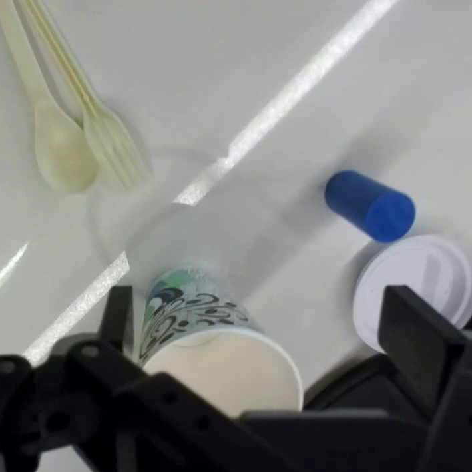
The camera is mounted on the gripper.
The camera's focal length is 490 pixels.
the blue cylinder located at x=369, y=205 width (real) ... 3 centimeters.
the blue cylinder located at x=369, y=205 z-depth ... 27 centimeters.
